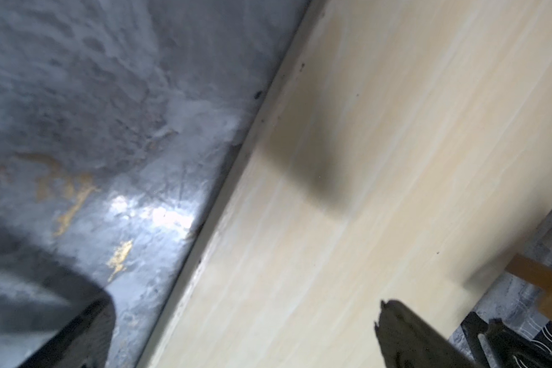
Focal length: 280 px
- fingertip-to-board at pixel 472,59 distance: 125mm
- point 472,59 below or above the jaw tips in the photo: above
